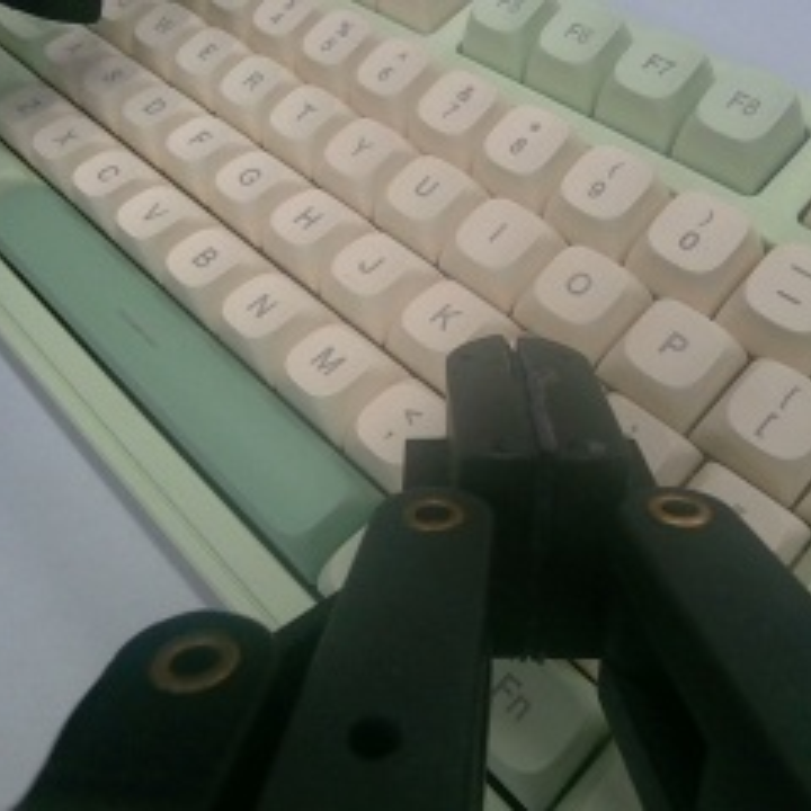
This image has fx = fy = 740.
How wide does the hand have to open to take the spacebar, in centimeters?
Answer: Edge to edge, the spacebar spans 1.7 centimetres.
